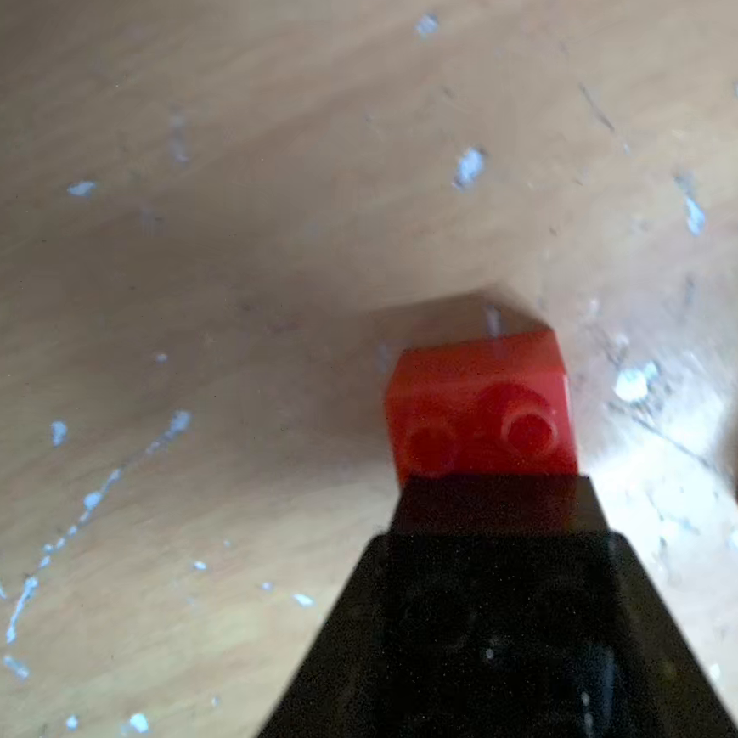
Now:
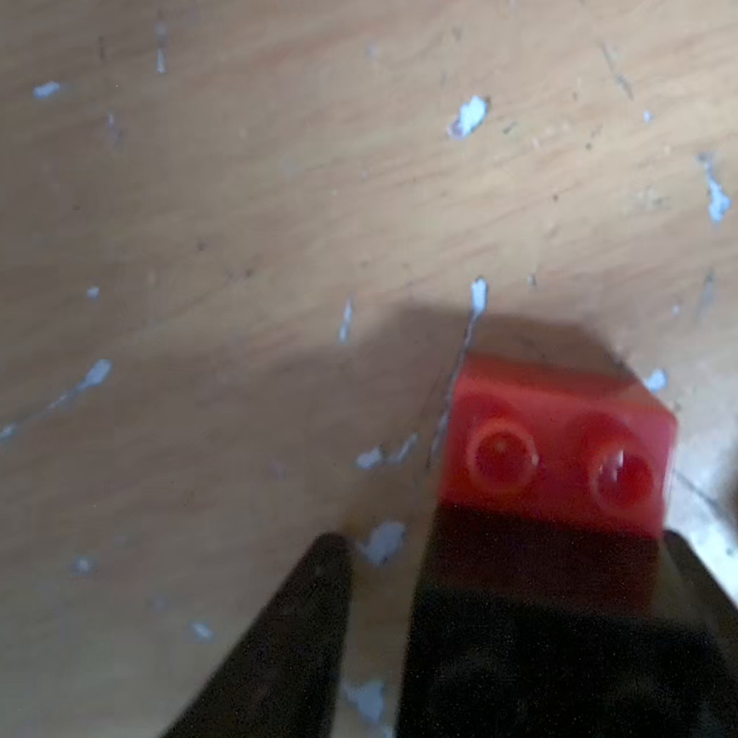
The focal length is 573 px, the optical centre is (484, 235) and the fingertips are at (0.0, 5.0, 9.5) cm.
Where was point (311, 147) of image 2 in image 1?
[330, 212]
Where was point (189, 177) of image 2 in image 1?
[225, 252]
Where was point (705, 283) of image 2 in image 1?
[688, 287]
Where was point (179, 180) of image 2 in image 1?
[216, 255]
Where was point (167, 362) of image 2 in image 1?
[236, 405]
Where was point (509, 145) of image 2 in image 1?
[507, 189]
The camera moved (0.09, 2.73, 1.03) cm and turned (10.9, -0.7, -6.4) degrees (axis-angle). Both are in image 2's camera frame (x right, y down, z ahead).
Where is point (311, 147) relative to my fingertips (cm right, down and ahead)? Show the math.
Match in image 1: (330, 212)
Lens distortion: small
Corrected for the turn = (330, 212) rotated by (-10.9, 0.7, 6.4) degrees = (334, 304)
Disparity in y = 304 - 147 = 157 px
Pixels from centre = 304 - 235 = 69 px
Depth = (focal length * move down - pixels from centre * move ahead) / disparity = (573 * 2.73 - 69 * 1.03) / 157 = (1564.29 - 71.07) / 157 = 1493.22 / 157 = 9.5 cm
Right of the camera = (x - centre x) * depth / focal length = (311 - 484) * 9.5 / 573 = -2.9 cm
Down from the camera = (y - centre y) * depth / focal length = (147 - 235) * 9.5 / 573 = -1.5 cm
From the fingertips = (right, down, depth) - fingertips = (-2.9, -1.5, 9.5) - (0.0, 5.0, 9.5) = (-2.9, -6.5, 0.0) cm
Between the fingers? no
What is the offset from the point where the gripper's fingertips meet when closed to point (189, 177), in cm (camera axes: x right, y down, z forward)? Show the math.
Match in image 1: (225, 252)
Lens distortion: small
Corrected for the turn = (225, 252) rotated by (-10.9, 0.7, 6.4) degrees = (222, 333)
Disparity in y = 333 - 177 = 156 px
Pixels from centre = 333 - 235 = 98 px
Depth = (focal length * move down - pixels from centre * move ahead) / disparity = (573 * 2.73 - 98 * 1.03) / 156 = (1564.29 - 100.94) / 156 = 1463.35 / 156 = 9.4 cm
Right of the camera = (x - centre x) * depth / focal length = (189 - 484) * 9.4 / 573 = -4.8 cm
Down from the camera = (y - centre y) * depth / focal length = (177 - 235) * 9.4 / 573 = -1.0 cm
From the fingertips = (right, down, depth) - fingertips = (-4.8, -1.0, 9.4) - (0.0, 5.0, 9.5) = (-4.8, -6.0, -0.1) cm
Between the fingers? no
